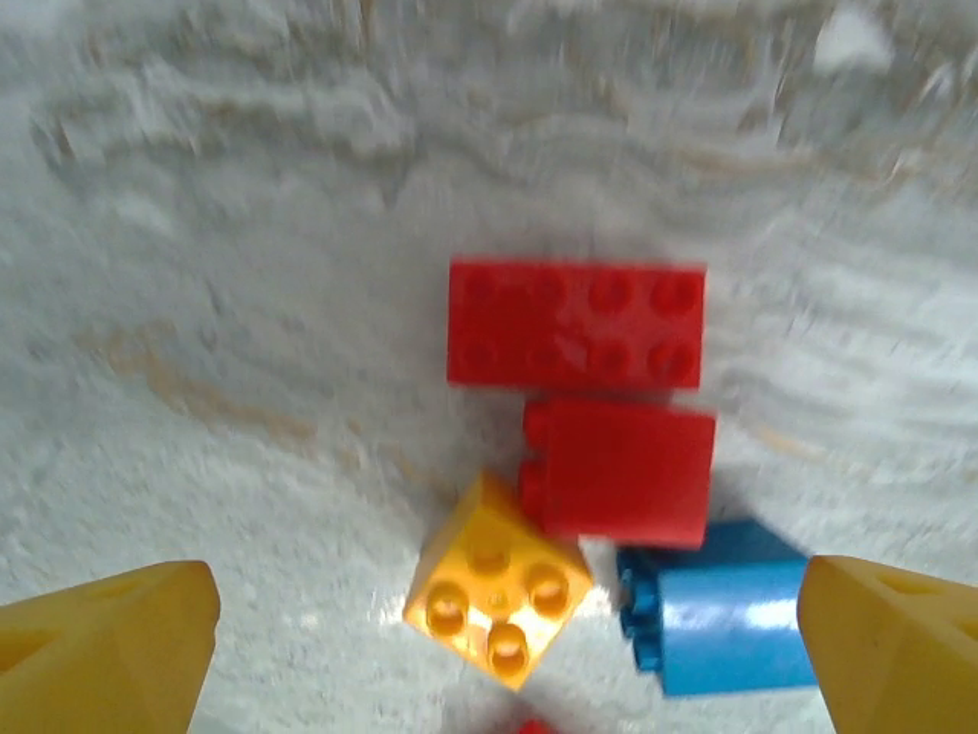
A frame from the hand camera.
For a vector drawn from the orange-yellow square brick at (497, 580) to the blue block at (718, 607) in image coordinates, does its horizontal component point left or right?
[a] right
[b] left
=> a
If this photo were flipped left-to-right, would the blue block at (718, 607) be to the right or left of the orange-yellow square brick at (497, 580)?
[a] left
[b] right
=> a
